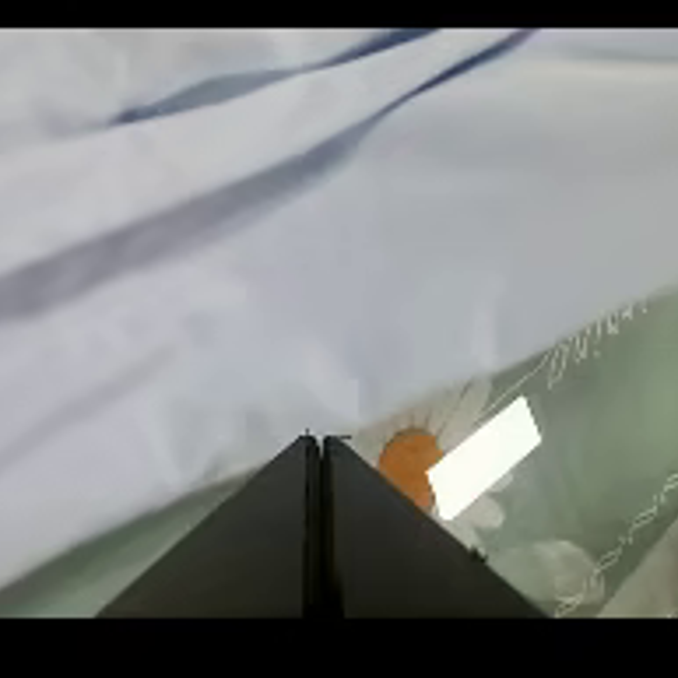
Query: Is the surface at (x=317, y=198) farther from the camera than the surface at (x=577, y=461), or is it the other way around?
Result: surface at (x=577, y=461)
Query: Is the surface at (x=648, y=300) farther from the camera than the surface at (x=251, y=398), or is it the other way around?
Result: surface at (x=648, y=300)
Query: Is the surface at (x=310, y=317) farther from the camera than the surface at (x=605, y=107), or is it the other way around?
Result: surface at (x=605, y=107)
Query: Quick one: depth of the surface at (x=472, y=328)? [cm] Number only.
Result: 37.8
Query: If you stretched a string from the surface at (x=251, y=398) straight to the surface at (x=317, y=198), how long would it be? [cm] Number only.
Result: 8.4
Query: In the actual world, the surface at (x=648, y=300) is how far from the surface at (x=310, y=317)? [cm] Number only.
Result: 22.0
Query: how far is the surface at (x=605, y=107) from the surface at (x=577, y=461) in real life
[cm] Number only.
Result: 18.1
